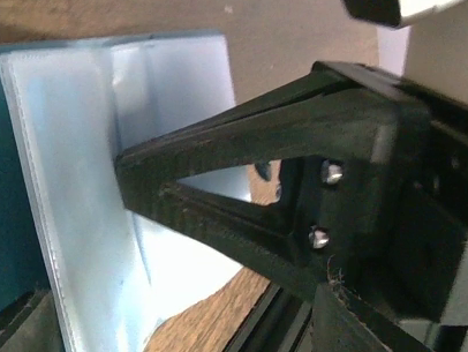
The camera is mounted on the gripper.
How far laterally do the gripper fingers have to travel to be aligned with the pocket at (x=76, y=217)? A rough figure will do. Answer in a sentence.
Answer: The side-to-side move that centers the gripper on the pocket at (x=76, y=217) is 27 millimeters left.
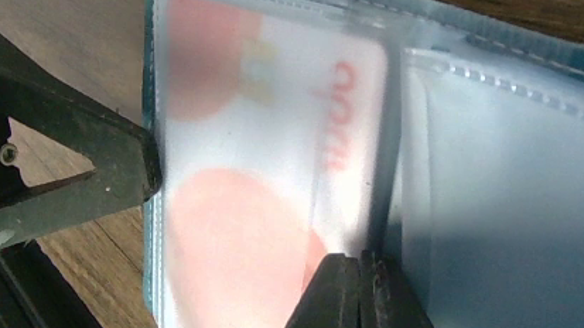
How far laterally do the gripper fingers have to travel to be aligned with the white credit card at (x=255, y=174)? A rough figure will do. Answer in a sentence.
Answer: The side-to-side move that centers the gripper on the white credit card at (x=255, y=174) is 20 millimeters left.
